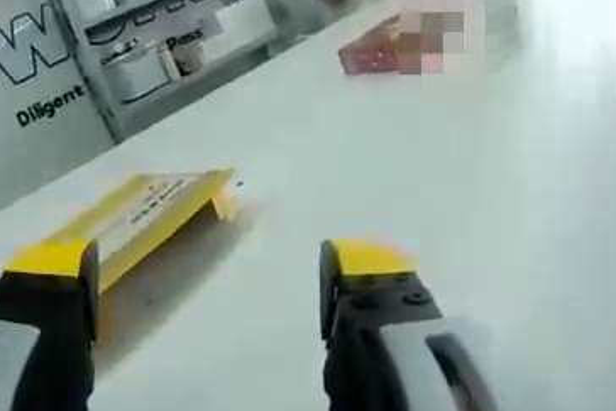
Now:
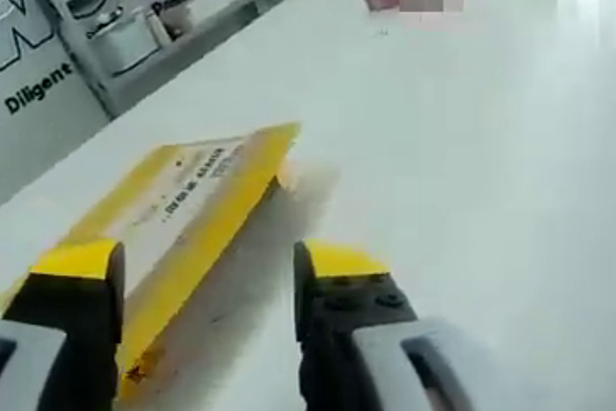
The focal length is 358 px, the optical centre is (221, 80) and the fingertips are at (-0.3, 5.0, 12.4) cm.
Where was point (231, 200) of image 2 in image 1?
[168, 222]
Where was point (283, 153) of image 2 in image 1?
[219, 188]
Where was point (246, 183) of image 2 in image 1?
[183, 210]
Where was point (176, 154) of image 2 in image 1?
[151, 181]
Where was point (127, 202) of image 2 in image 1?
[104, 214]
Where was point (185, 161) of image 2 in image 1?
[155, 187]
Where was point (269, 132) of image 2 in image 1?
[215, 174]
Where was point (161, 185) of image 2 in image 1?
[134, 202]
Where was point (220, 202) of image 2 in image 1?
[163, 221]
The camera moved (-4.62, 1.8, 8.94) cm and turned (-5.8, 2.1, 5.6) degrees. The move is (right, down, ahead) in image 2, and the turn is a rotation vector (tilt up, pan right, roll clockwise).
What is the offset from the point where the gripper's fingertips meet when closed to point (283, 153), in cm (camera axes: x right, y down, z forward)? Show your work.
Match in image 1: (219, 188)
Lens distortion: small
Corrected for the turn = (219, 188) rotated by (5.8, -2.1, -5.6) degrees = (215, 150)
Disparity in x = 215 - 283 = -68 px
Pixels from centre = 215 - 221 = -6 px
Depth = (focal length * move right - pixels from centre * move ahead) / disparity = (358 * (-4.62) - (-6) * 8.94) / (-68) = (-1653.96 - (-53.64)) / (-68) = -1600.32 / (-68) = 23.5 cm
Right of the camera ~ 4.2 cm
Down from the camera ~ 4.9 cm
Offset = (right, down, depth) - fingertips = (4.2, 4.9, 23.5) - (-0.3, 5.0, 12.4) = (4.5, -0.1, 11.1) cm
If I closed now, would that point be between the fingertips? no
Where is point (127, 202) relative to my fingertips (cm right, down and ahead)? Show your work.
Match in image 1: (104, 214)
Lens distortion: too large to triangulate
Depth by eye ~ 32.1 cm
Right of the camera ~ -9.0 cm
Down from the camera ~ 11.7 cm
Offset = (right, down, depth) - fingertips = (-9.0, 11.7, 32.1) - (-0.3, 5.0, 12.4) = (-8.7, 6.7, 19.7) cm
If I closed now, would that point be between the fingertips? no
